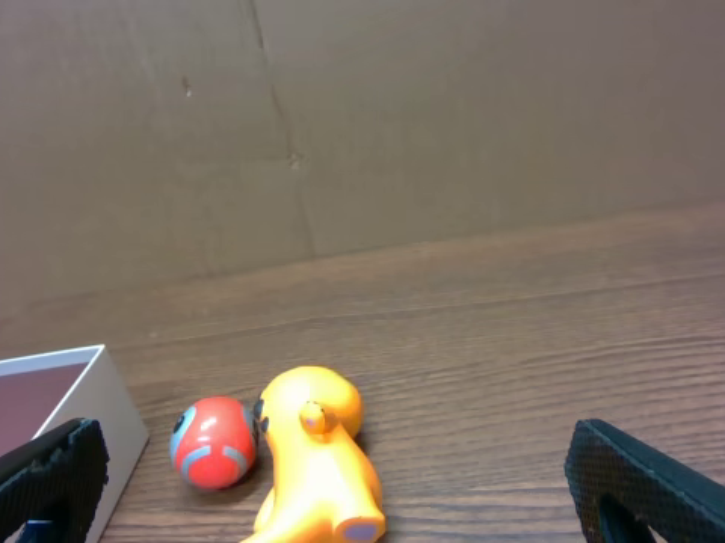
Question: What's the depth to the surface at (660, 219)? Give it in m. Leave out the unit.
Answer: 0.567

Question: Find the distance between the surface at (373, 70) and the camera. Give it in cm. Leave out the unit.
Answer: 54.3

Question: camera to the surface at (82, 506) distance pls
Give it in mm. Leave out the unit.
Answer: 85

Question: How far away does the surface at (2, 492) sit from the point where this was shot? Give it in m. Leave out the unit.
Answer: 0.065

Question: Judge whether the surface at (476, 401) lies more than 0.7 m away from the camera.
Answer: no

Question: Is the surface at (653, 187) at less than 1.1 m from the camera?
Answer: yes

